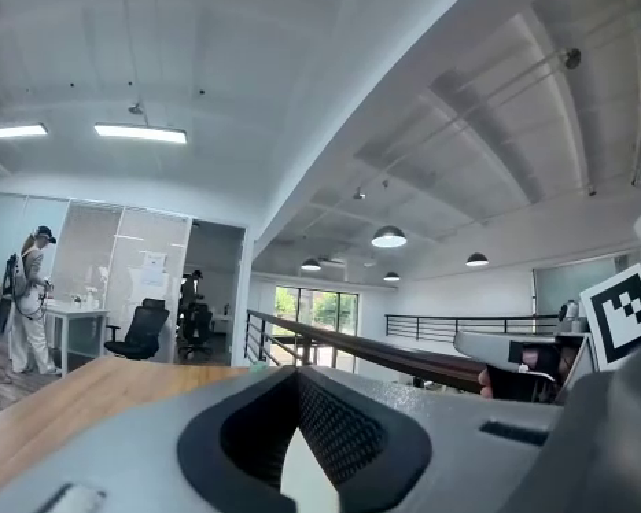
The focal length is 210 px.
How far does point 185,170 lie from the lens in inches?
113.12

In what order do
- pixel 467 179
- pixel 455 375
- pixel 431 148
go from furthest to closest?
pixel 467 179 > pixel 431 148 > pixel 455 375

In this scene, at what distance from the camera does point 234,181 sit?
10.631 feet

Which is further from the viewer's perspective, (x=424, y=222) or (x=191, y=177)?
(x=424, y=222)

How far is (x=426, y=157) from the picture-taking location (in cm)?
322.5

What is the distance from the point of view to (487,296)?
5021 mm

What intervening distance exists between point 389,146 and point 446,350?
600.9 centimetres

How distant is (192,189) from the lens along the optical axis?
2.889 m

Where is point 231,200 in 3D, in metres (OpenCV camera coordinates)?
(-1.458, -0.937, 3.171)

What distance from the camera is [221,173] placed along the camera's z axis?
3162mm

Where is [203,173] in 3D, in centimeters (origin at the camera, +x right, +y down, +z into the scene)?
(-191.6, -141.9, 301.3)

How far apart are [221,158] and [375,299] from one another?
678.4cm

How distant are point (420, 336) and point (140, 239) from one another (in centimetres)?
786.9

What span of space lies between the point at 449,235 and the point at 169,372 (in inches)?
286.15

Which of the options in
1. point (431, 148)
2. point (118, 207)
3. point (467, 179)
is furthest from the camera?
point (467, 179)

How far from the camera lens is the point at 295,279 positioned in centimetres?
637.9

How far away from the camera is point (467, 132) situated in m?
2.577

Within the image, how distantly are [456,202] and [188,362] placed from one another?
20.739 feet

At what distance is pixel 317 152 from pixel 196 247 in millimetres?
4940

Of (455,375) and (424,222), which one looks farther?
(424,222)

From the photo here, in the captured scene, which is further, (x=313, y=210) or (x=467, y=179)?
(x=313, y=210)

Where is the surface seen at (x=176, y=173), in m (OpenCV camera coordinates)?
(-2.313, -1.396, 2.788)

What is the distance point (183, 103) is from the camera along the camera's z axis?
2.088 meters
